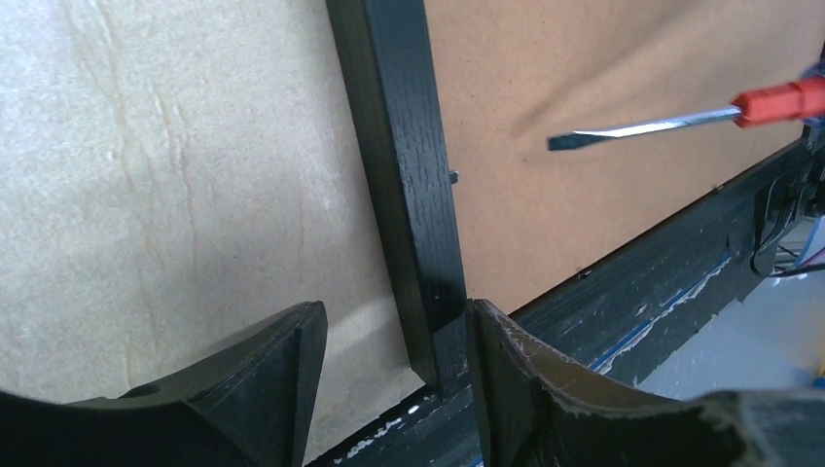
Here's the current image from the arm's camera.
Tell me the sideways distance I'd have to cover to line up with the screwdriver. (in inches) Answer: 4.8 right
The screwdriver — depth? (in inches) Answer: 5.0
